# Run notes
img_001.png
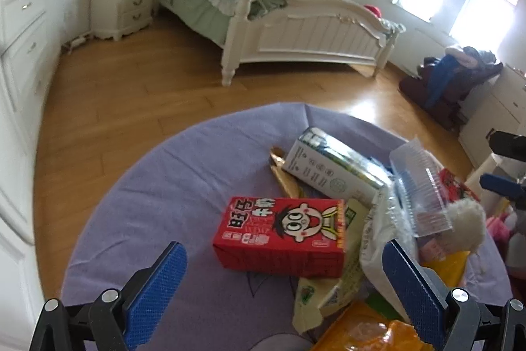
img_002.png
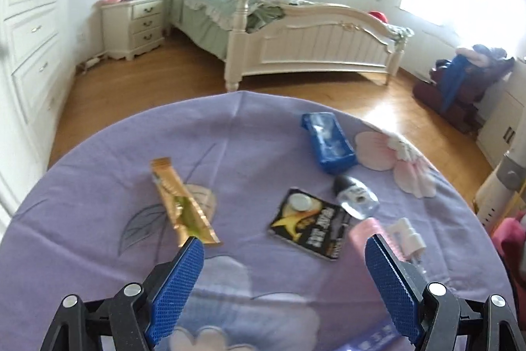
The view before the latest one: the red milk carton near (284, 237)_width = 0.060 meters.
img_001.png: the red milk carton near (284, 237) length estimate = 0.093 meters.
